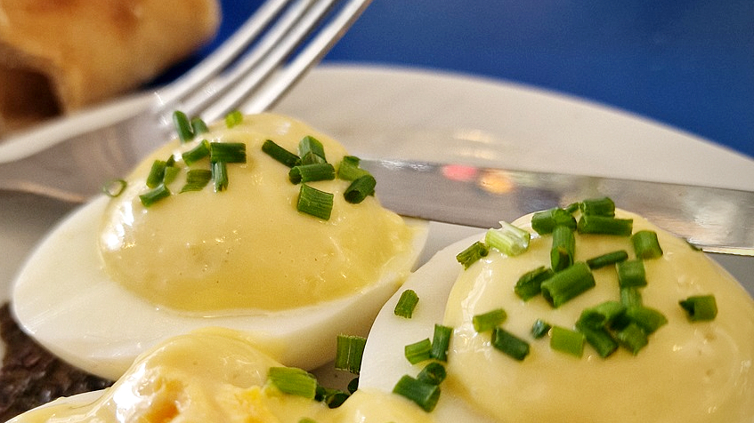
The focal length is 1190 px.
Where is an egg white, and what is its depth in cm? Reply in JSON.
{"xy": [141, 324], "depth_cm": 14.9}
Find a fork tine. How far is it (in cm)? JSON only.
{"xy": [312, 21], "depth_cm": 20.3}
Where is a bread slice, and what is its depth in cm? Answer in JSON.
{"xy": [88, 11], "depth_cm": 21.2}
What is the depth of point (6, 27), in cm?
20.4
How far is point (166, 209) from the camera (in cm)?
15.2
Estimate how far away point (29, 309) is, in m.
0.155
